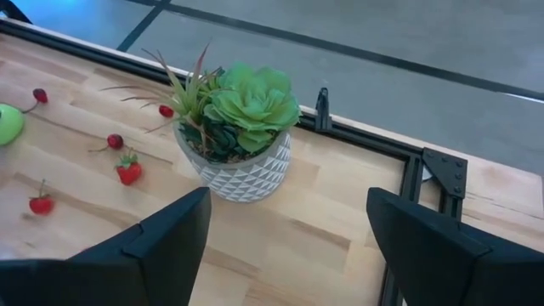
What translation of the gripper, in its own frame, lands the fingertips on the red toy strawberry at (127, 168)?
Left by 21.2 centimeters, down by 10.3 centimeters, forward by 26.0 centimeters

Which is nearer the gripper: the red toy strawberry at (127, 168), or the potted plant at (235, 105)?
The potted plant

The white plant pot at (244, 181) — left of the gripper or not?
Yes

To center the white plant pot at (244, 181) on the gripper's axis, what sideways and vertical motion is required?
Left by 4.0 centimeters, down by 8.4 centimeters

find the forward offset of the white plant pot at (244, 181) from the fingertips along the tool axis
18.2 centimeters

